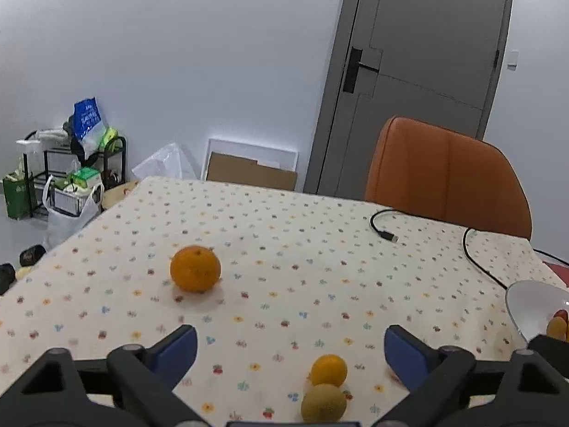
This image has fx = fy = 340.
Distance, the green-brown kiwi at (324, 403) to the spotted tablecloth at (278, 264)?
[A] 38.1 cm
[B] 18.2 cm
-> B
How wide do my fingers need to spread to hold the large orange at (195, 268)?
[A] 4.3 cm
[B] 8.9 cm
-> A
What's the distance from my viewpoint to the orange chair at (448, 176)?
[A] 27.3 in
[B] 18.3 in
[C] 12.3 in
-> A
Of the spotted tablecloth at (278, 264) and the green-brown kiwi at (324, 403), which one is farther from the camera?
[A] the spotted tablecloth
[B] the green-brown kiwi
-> A
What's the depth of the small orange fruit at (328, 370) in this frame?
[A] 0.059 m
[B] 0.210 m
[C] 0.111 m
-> B
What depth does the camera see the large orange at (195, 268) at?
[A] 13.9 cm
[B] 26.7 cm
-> B
